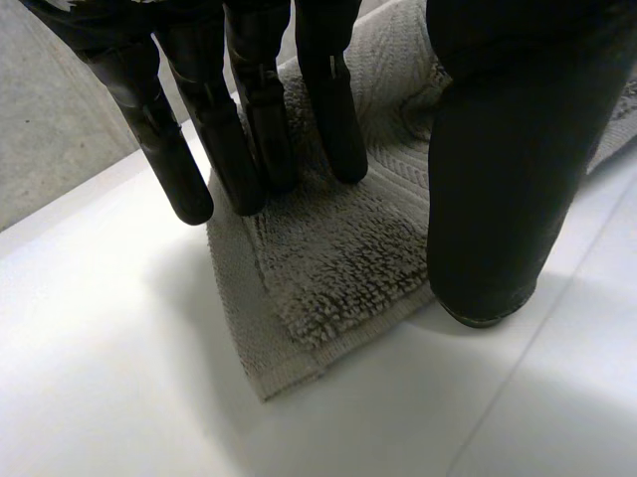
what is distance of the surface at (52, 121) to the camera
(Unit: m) 0.461 metres
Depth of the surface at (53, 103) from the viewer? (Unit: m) 0.459 metres
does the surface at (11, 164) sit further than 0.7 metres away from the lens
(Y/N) N
